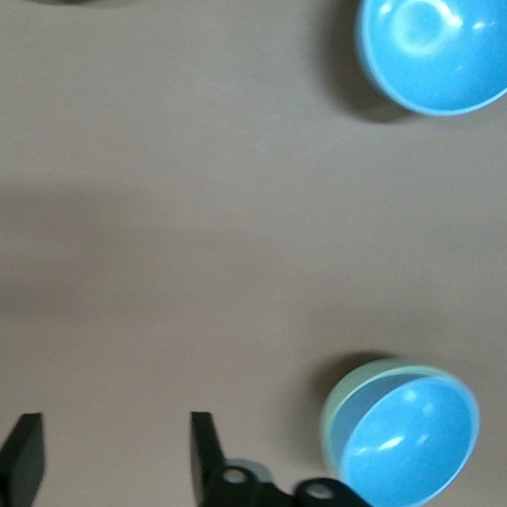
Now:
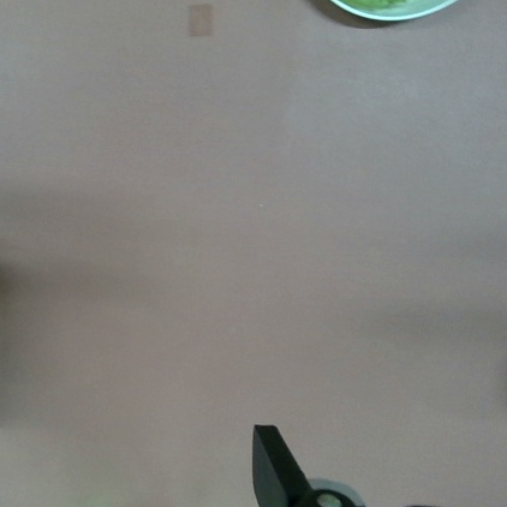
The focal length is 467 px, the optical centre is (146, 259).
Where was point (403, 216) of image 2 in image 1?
[124, 238]
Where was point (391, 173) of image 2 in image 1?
[102, 185]
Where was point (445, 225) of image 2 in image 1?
[174, 247]
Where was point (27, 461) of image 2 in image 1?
out of view
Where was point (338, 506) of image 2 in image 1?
on the gripper
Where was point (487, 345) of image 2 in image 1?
[240, 387]
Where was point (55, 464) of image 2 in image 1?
out of view
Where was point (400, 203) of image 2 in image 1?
[119, 222]
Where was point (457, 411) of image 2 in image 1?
hidden
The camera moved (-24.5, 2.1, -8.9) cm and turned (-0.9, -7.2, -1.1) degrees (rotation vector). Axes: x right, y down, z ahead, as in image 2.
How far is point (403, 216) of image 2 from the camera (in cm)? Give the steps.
In image 1: (124, 238)
Lens distortion: small
Corrected for the turn = (124, 238) rotated by (0.9, 7.2, 1.1) degrees = (183, 231)
Parallax in x = 183 − 403 = -220 px
Pixels from centre = 183 − 146 = 37 px
Depth = (focal length × move right − pixels from centre × move ahead) ÷ parallax = (467 × (-24.5) − 37 × (-8.9)) ÷ (-220) = (-11441.5 − (-329.3)) ÷ (-220) = -11112.2 ÷ (-220) = 50.5 cm
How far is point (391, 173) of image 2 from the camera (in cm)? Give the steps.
In image 1: (102, 185)
Lens distortion: small
Corrected for the turn = (102, 185) rotated by (0.9, 7.2, 1.1) degrees = (162, 177)
Parallax in x = 162 − 391 = -229 px
Pixels from centre = 162 − 146 = 16 px
Depth = (focal length × move right − pixels from centre × move ahead) ÷ parallax = (467 × (-24.5) − 16 × (-8.9)) ÷ (-229) = (-11441.5 − (-142.4)) ÷ (-229) = -11299.1 ÷ (-229) = 49.3 cm
